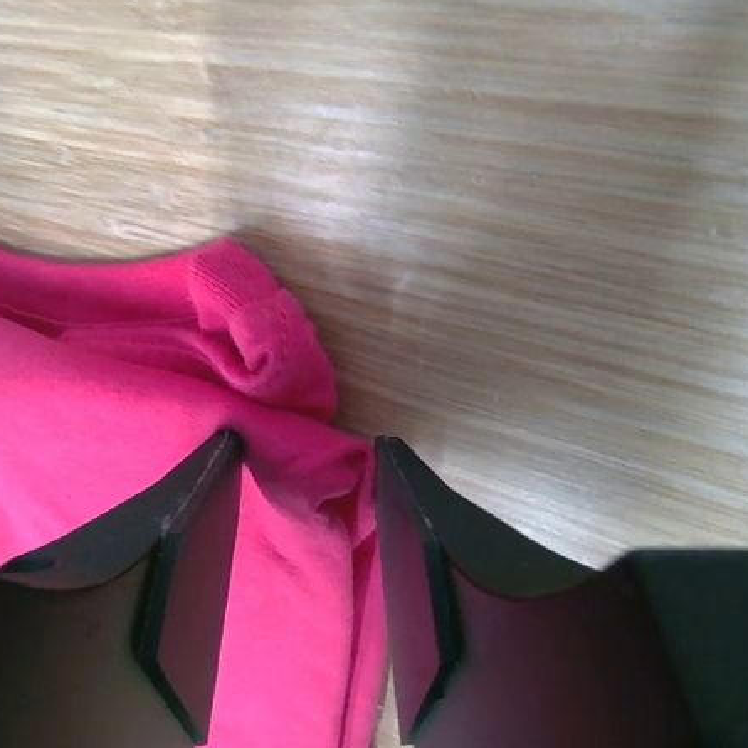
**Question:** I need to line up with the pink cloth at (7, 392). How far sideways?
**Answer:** Left: 3.1 inches

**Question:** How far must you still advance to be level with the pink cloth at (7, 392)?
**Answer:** ~1.0 inches

